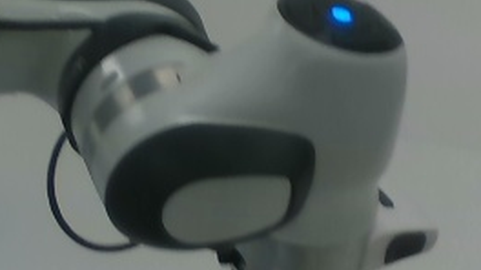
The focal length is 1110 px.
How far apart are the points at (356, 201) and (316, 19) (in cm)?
11.5
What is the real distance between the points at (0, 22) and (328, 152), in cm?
19.2
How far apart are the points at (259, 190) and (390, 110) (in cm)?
8.5
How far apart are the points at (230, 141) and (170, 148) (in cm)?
3.1
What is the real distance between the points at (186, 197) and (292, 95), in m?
0.075
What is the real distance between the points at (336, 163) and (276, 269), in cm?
8.7
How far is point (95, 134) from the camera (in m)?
0.585
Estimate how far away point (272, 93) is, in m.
0.563
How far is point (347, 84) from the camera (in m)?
0.564
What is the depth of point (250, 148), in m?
0.560
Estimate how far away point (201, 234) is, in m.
0.579
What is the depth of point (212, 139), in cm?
55.6
